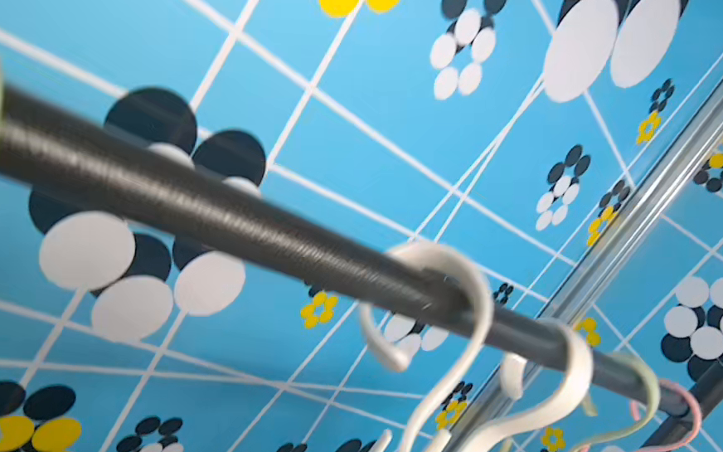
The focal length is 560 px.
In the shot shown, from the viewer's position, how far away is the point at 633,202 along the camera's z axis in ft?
2.37

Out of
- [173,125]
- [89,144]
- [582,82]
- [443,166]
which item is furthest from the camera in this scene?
[582,82]

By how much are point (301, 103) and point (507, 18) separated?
0.19 m

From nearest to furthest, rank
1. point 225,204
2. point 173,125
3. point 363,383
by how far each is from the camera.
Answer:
point 225,204, point 173,125, point 363,383

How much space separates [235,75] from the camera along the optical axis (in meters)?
0.36

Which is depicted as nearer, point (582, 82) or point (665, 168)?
point (582, 82)

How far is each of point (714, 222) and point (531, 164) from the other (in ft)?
0.93

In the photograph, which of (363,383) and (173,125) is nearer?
(173,125)

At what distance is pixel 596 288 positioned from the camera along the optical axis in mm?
734

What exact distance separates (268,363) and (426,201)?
20.1 centimetres

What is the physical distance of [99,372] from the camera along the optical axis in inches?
15.97

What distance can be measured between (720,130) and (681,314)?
21.4cm

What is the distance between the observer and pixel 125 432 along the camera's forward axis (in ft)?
1.48

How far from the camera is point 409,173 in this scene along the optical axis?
485 millimetres

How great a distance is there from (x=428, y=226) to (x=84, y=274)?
0.987ft

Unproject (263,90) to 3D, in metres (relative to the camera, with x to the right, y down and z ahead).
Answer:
(-0.064, -0.082, 0.371)

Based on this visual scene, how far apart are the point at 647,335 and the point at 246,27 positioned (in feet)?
1.98

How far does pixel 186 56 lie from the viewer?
33.3cm

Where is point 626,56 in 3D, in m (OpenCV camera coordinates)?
(0.263, -0.155, 0.573)

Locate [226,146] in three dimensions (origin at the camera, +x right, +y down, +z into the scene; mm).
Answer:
(-90, -49, 376)

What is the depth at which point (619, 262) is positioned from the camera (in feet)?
2.38

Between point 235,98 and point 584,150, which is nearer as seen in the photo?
point 235,98

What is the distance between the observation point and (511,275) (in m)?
0.66
